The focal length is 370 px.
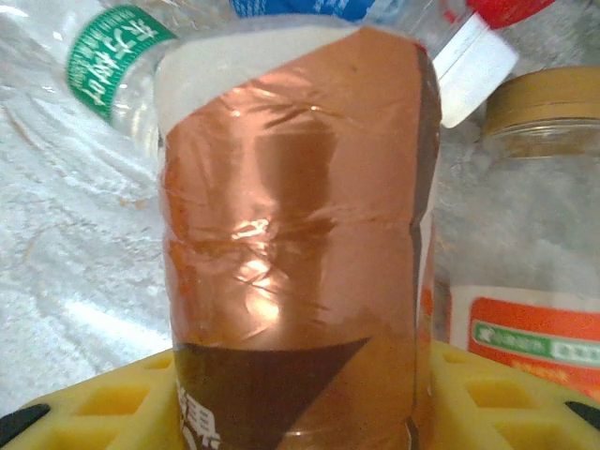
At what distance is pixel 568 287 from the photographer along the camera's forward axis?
0.500ft

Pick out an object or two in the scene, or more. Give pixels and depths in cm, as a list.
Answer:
- copper-labelled plastic bottle (292,235): 5.4 cm
- orange label (539,319): 9.9 cm

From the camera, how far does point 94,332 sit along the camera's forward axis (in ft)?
0.530

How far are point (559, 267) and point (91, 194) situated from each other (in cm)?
20.4

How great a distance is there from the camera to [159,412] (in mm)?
67

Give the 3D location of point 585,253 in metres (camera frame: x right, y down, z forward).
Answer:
(0.119, 0.012, 0.152)

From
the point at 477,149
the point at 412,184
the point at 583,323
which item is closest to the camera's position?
the point at 412,184

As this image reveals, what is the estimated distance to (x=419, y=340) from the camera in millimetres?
63

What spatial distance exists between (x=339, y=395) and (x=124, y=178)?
142mm

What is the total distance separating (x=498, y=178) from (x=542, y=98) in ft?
0.145

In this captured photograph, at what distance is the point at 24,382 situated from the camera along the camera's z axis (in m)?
0.163

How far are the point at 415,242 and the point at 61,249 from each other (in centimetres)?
16.2

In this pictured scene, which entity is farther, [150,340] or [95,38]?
[150,340]

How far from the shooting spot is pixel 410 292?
6.1 centimetres

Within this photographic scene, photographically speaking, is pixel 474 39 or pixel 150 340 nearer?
pixel 474 39

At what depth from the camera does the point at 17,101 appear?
0.532ft

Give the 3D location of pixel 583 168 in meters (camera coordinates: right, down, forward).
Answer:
(0.118, -0.024, 0.152)

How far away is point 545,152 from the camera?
12.6cm
